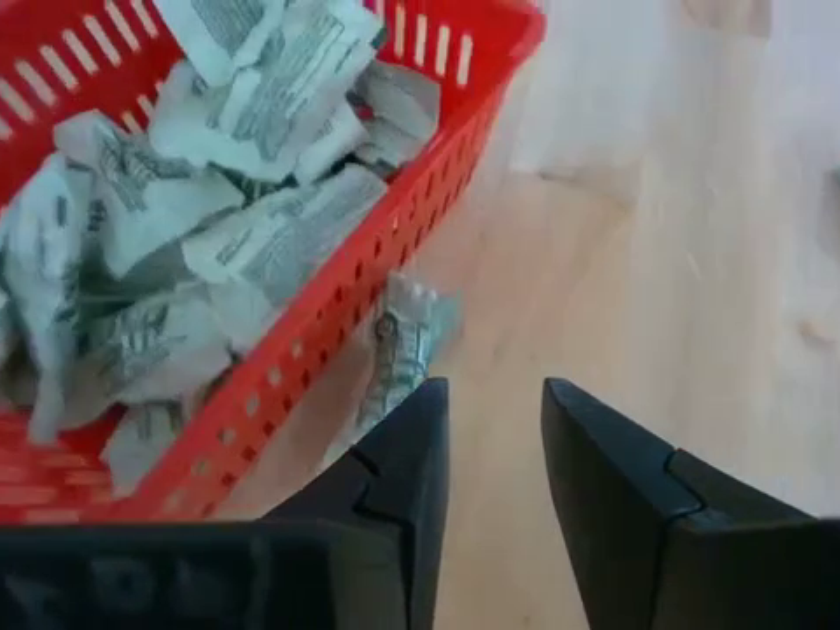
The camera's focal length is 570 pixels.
Input: To find the red basket at (39, 60) in a copy of this photo flipped top-to-bottom, should you look on the right or left?
Output: Left.
Input: If a crop mistakenly cut the part of the red basket at (39, 60) out of the photo, which half was kept, right or left?
Output: Right.
